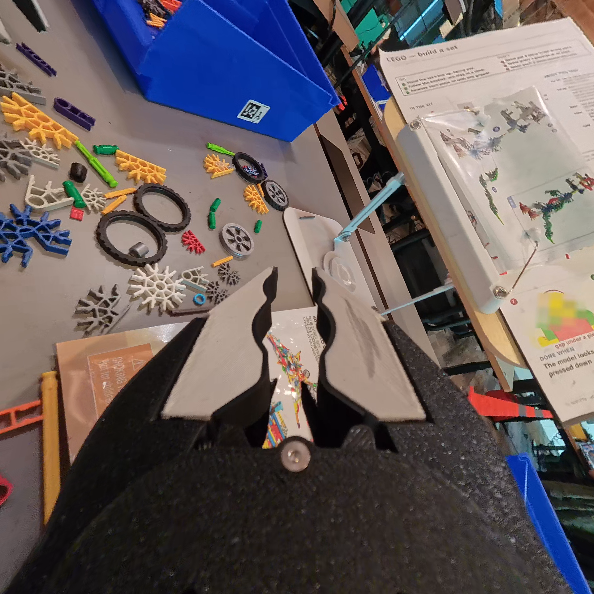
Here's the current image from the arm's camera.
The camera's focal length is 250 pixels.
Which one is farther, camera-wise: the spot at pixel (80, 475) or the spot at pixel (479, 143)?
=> The spot at pixel (479, 143)
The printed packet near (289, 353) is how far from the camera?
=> 25.0 cm
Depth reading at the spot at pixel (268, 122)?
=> 37.1 cm
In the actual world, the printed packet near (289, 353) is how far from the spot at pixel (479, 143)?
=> 31.0 cm
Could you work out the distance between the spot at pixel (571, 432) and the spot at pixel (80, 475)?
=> 445.9 cm
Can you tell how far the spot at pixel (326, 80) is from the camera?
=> 39.6 cm
